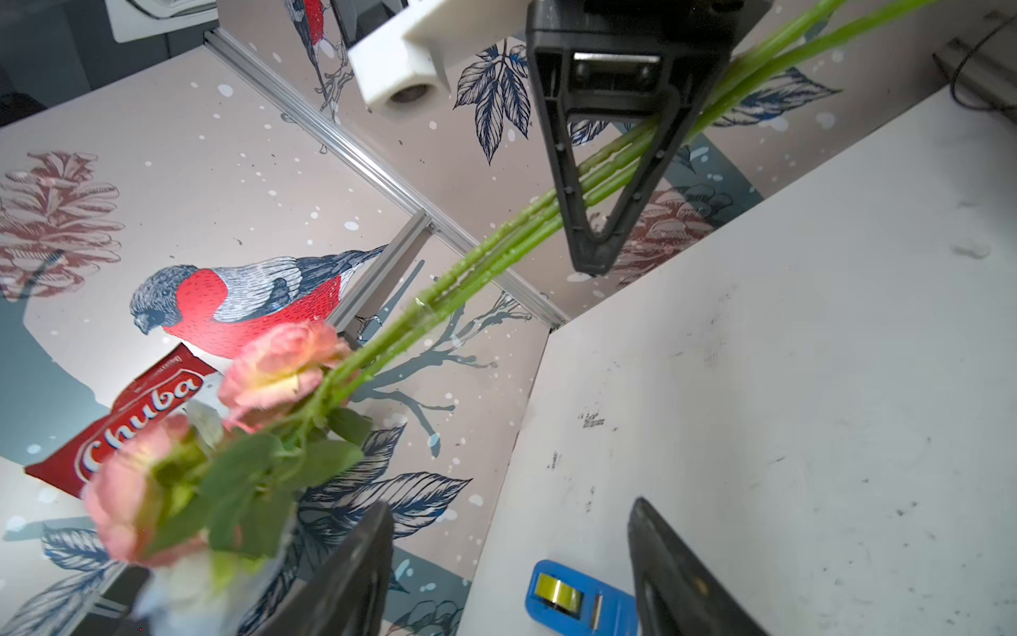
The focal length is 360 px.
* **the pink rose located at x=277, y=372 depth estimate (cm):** 19.2
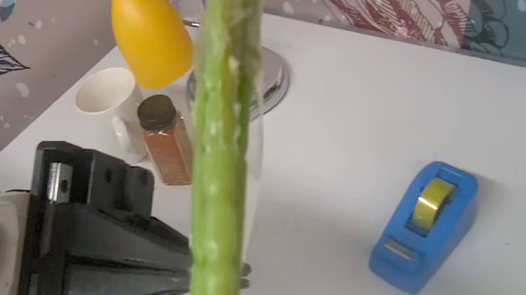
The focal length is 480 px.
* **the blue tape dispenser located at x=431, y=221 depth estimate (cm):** 44.1
